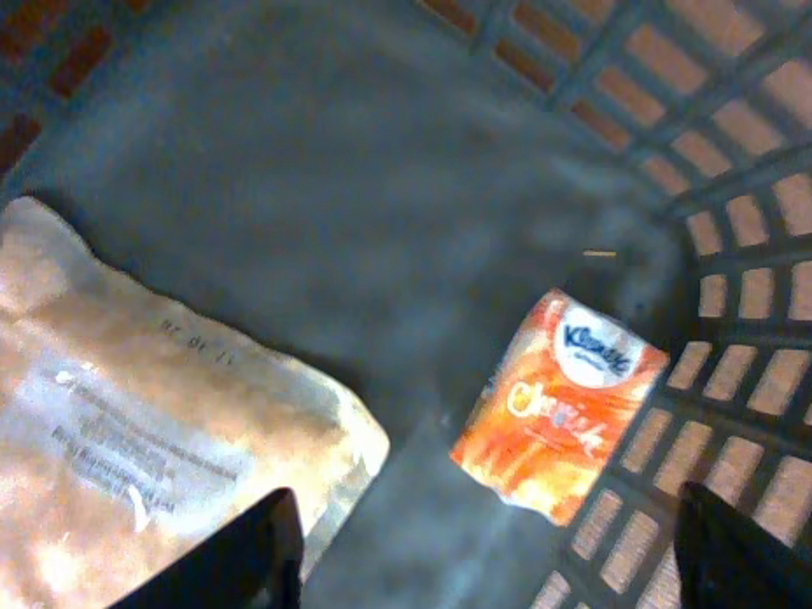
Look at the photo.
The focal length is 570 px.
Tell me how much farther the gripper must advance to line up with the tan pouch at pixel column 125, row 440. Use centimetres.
7.6

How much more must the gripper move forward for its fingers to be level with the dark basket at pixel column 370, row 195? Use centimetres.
14.8

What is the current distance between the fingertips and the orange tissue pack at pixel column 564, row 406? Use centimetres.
11.6

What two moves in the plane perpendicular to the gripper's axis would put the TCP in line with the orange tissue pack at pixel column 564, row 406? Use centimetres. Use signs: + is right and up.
[2.7, -4.9]

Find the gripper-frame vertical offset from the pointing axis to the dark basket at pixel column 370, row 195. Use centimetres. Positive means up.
1.7

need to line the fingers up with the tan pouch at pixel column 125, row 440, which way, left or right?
left

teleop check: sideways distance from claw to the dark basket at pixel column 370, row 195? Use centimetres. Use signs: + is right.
-4.6

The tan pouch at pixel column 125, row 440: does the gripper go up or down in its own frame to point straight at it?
down

